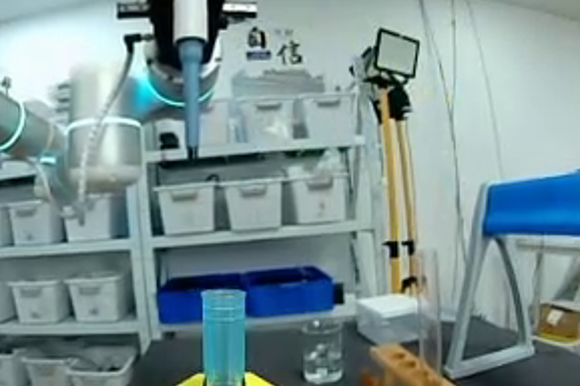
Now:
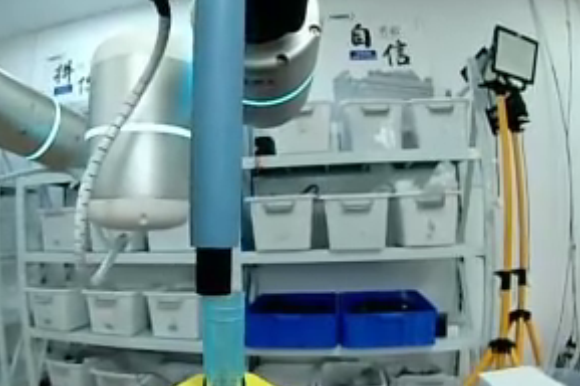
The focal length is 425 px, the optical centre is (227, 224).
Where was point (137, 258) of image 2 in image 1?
[57, 249]
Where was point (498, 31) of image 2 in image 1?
[381, 33]
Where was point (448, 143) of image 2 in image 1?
[336, 132]
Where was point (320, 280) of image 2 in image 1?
[224, 259]
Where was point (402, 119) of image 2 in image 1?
[293, 113]
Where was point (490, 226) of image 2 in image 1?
[377, 203]
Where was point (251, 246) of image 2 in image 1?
[160, 231]
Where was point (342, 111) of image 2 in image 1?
[238, 107]
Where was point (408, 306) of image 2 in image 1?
[307, 279]
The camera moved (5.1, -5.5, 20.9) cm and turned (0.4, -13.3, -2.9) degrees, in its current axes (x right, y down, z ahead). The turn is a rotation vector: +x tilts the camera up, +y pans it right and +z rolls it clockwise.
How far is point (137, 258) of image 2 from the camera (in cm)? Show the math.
In image 1: (57, 249)
Lens distortion: too large to triangulate
Depth ~ 199.8 cm
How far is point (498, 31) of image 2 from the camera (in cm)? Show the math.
In image 1: (381, 33)
Lens distortion: too large to triangulate
Depth ~ 128.6 cm
